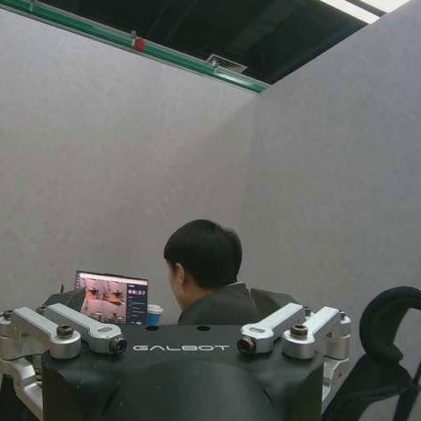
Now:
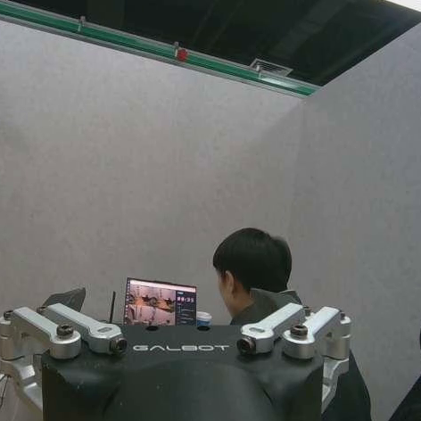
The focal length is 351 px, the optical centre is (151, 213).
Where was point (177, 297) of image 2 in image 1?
[129, 290]
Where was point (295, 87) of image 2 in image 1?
[248, 84]
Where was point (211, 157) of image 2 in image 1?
[166, 148]
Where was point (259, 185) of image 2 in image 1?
[212, 179]
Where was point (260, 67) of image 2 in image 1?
[216, 62]
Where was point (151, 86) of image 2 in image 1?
[105, 72]
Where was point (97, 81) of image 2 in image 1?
[48, 63]
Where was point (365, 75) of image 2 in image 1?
[314, 74]
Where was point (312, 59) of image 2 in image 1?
[265, 58]
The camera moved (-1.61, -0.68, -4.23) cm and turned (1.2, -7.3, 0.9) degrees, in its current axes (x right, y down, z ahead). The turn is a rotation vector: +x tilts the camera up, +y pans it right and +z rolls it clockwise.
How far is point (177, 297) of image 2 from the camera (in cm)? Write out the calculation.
Same point in image 1: (129, 290)
Lens distortion: small
Corrected for the turn = (129, 290) rotated by (-1.2, 7.3, -0.9) degrees = (175, 298)
Disparity in x = 175 − 177 = -2 px, too small to triangulate
Depth by eye ≈ 166.5 cm
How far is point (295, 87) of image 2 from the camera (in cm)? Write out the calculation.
Same point in image 1: (248, 84)
Lens distortion: small
Corrected for the turn = (248, 84) rotated by (-1.2, 7.3, -0.9) degrees = (295, 85)
Disparity in y = 85 − 87 = -2 px, too small to triangulate
Depth by eye ≈ 403.6 cm
